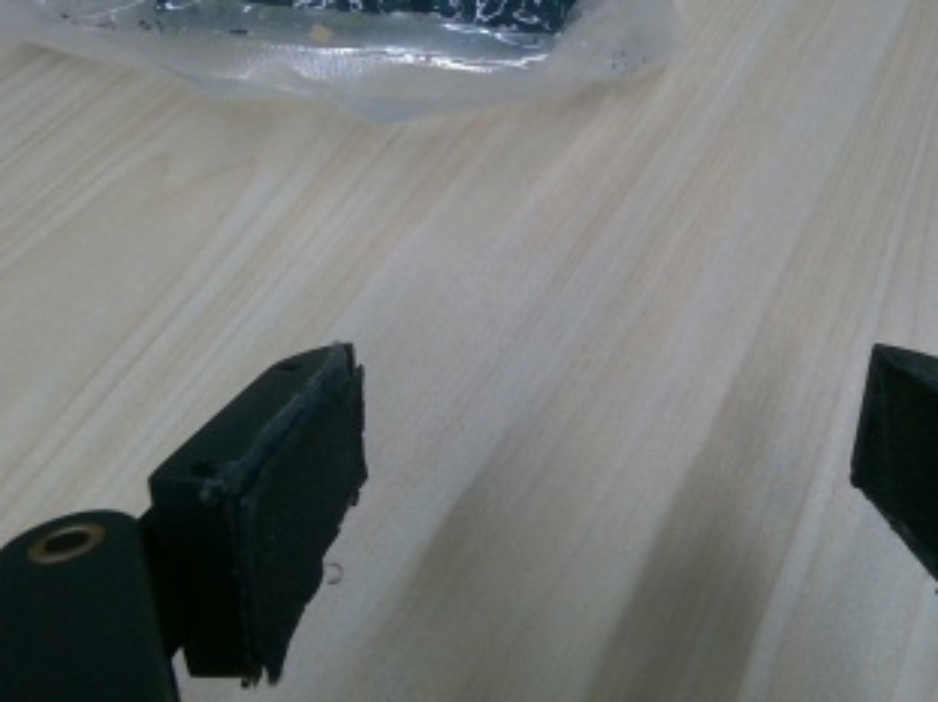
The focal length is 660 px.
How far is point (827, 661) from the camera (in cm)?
11.6
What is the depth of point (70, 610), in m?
0.053
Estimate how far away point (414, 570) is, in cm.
12.3
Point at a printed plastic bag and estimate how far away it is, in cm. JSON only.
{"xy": [399, 46], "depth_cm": 18.4}
